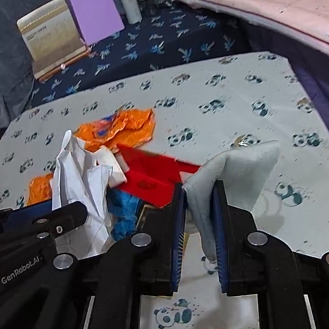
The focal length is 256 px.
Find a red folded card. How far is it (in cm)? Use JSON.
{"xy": [153, 176], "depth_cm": 29.7}
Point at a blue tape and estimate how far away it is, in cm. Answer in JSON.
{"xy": [124, 213], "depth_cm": 25.4}
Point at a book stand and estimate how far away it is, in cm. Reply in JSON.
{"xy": [54, 37], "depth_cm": 80.5}
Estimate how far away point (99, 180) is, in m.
0.20
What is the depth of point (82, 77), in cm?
65.7
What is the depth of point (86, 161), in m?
0.21
